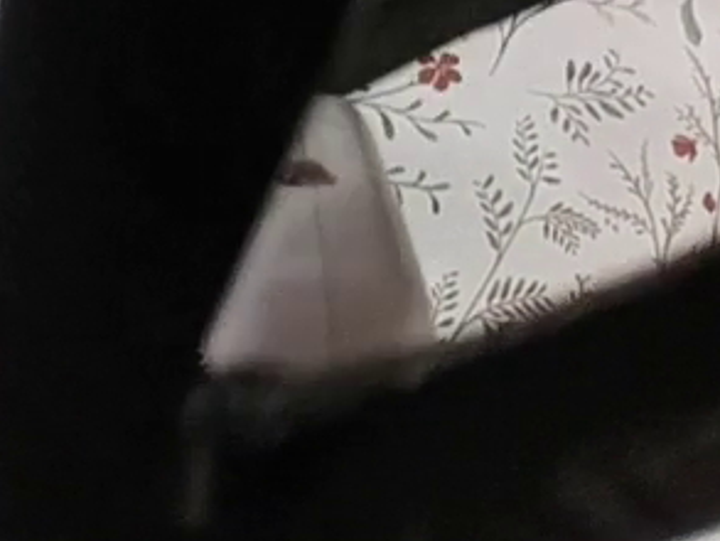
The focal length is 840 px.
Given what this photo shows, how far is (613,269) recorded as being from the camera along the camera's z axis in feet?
0.971

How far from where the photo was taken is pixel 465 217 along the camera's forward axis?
29.6 centimetres

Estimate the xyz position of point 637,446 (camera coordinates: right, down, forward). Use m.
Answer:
(0.011, 0.007, 0.033)

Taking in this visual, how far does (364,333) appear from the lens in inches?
2.37

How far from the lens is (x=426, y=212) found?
0.294 metres

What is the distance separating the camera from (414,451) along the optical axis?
36mm

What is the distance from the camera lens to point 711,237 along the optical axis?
1.006ft

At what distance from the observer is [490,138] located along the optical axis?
308 mm

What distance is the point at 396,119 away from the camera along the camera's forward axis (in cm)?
30.6

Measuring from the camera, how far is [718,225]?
308 millimetres
